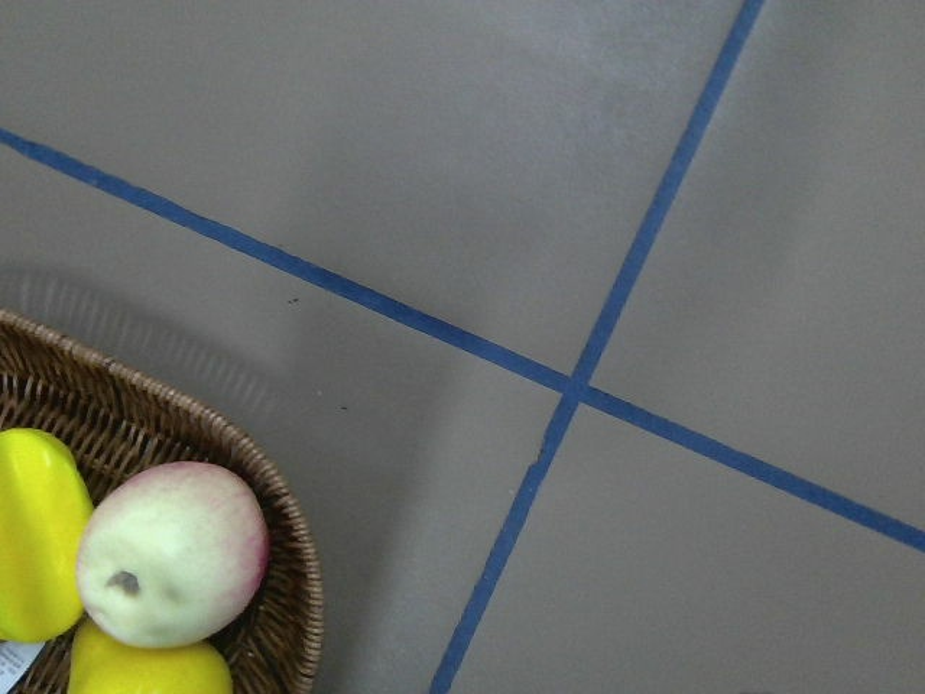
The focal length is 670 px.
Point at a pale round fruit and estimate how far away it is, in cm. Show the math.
Location: (175, 545)
Endpoints: (172, 463), (172, 647)
Span in pixels = 647 − 463 = 184 px
Physical span ≈ 8.0 cm
Depth = focal length × physical span ÷ span in pixels = 670 × 8.0 ÷ 184 = 29.1 cm
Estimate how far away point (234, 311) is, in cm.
36.3
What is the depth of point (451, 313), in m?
0.359
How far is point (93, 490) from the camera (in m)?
0.357
